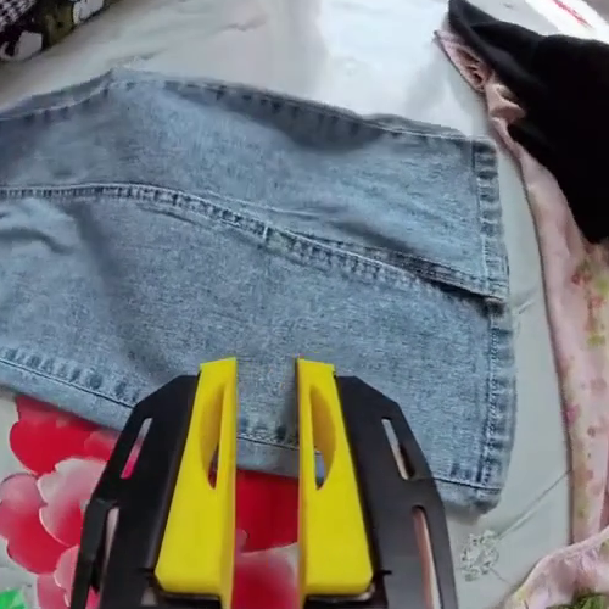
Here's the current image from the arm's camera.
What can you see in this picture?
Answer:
A pair of light blue jeans lies flat on a pale surface with red floral patterns, with pink and black fabric to the right and a gripper with two yellow fingers in the foreground.
Depth to the jeans at [210, 227], please.
Answer:
18.1 cm or so.
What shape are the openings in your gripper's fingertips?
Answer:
Elongated ovals
State how much farther from the camera point [445, 301] is than point [350, 491].
Answer:
Roughly 12.0 cm.
Distance from camera to point [7, 412]: does it exceed 27 cm?
Answer:
Nope.
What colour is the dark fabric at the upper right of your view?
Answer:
Black
